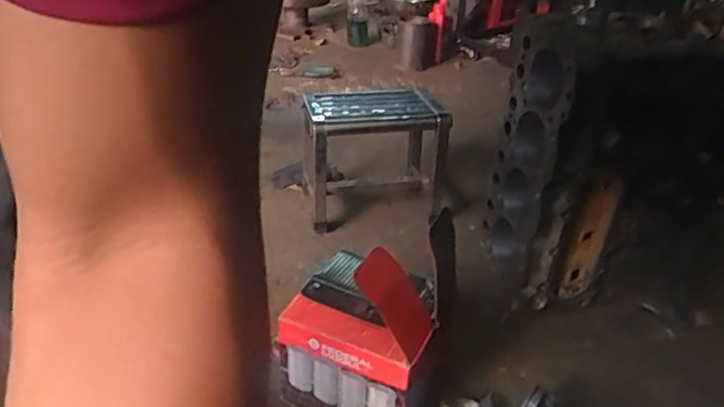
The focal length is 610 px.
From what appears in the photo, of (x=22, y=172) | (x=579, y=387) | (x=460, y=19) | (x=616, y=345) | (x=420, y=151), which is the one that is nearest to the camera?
(x=22, y=172)

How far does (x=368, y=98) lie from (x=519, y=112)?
1.138 ft

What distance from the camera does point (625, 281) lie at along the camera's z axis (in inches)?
44.21

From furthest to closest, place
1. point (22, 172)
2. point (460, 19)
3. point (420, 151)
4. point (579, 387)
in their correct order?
point (460, 19), point (420, 151), point (579, 387), point (22, 172)

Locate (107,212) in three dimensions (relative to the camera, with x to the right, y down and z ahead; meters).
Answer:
(-0.074, 0.003, 0.177)

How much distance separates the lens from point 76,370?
187 millimetres

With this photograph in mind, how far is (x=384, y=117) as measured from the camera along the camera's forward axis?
4.260 ft

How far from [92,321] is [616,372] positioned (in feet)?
3.08

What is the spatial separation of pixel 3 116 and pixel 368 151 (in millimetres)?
1387

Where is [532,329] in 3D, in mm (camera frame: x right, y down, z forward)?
(305, 225, 1098)

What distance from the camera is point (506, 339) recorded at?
108.4cm

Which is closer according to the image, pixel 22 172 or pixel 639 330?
pixel 22 172

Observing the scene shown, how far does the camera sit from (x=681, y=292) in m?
1.08

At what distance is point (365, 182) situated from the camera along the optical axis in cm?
150.9

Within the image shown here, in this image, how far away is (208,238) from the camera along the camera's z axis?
0.19m

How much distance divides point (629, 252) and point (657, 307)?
114 mm

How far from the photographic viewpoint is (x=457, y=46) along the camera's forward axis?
2.54 m

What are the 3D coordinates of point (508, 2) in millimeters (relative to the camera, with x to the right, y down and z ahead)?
(590, -810, 2466)

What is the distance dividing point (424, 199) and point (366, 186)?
0.20m

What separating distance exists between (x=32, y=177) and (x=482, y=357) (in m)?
0.95

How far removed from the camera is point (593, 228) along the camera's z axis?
1.03m

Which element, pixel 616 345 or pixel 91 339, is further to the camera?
pixel 616 345

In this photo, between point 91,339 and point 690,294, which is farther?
point 690,294
